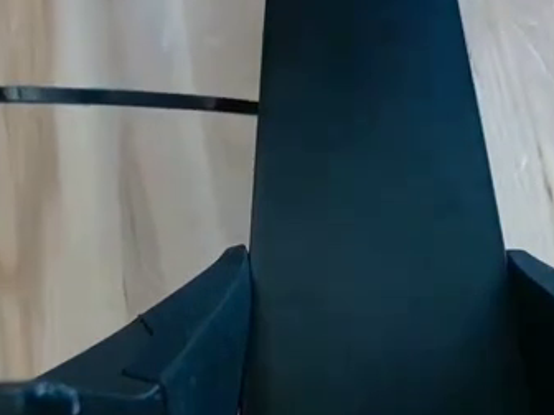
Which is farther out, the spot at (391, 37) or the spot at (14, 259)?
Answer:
the spot at (14, 259)
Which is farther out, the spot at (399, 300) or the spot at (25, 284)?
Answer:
the spot at (25, 284)
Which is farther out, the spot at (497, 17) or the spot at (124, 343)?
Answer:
the spot at (497, 17)
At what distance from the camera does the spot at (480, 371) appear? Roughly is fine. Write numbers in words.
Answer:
eight centimetres
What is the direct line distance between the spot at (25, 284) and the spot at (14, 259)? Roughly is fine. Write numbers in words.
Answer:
one centimetre
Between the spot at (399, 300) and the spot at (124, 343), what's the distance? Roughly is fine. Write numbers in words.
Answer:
four centimetres
